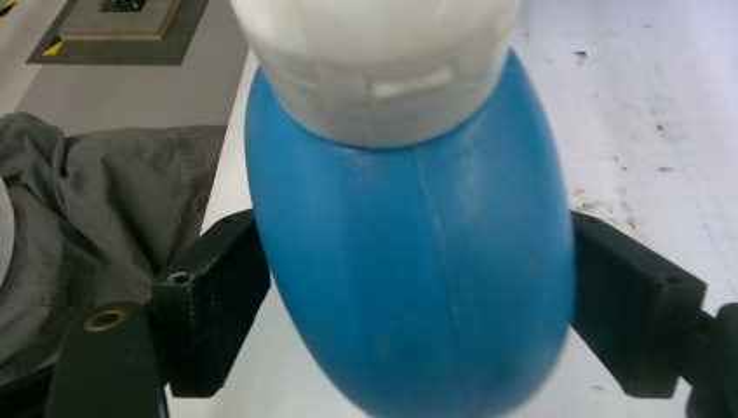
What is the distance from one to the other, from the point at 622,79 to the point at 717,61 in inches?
2.55

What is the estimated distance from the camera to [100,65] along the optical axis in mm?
1325

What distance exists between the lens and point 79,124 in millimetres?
1210

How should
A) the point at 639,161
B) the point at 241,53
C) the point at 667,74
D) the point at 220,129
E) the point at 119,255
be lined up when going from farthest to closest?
the point at 241,53
the point at 220,129
the point at 119,255
the point at 667,74
the point at 639,161

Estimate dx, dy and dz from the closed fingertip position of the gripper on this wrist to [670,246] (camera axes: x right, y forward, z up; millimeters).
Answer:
(158, 94, -14)

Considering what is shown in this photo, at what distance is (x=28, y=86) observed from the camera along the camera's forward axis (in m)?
1.31

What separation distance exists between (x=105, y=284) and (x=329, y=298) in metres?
0.40

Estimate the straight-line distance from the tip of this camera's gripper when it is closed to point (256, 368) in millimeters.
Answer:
137

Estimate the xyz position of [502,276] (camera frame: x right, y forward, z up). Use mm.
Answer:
(27, 75, -13)

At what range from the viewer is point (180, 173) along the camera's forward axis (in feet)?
1.26

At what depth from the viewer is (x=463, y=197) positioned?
7.1 cm

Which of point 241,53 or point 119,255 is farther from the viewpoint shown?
point 241,53

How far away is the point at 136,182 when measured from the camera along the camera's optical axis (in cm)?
36.4

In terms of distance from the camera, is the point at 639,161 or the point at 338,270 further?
the point at 639,161

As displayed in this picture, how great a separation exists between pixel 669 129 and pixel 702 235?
7.2 centimetres

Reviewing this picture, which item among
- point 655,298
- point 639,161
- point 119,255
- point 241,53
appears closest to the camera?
point 655,298

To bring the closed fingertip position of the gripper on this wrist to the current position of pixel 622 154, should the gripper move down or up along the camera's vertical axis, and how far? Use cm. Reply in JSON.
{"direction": "up", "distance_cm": 4.0}

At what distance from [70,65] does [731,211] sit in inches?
69.85

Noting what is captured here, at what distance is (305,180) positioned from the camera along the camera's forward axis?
0.07m

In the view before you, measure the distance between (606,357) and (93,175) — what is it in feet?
1.37

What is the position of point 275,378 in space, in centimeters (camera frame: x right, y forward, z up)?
(-4.9, 19.8, -8.9)

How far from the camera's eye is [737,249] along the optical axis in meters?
0.20

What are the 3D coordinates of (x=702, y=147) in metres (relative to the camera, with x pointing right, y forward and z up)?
(0.205, 0.230, 0.038)

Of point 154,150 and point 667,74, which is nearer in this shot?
point 667,74

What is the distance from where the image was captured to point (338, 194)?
0.07m

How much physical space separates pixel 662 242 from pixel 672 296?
18.1 centimetres

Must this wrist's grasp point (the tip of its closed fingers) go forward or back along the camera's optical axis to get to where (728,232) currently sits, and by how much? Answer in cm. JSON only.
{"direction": "forward", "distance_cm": 9.4}
